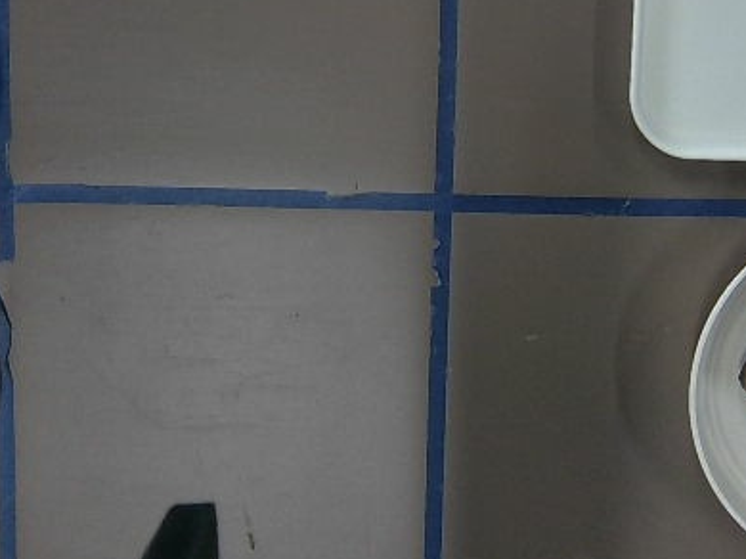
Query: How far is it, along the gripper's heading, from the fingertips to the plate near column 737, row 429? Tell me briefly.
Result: 12.7 inches from the fingertips.
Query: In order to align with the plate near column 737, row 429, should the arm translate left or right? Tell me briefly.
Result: Right, I think.
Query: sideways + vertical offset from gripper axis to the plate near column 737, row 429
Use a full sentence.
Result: It's 6.5 inches right and 4.0 inches down in the gripper's frame.
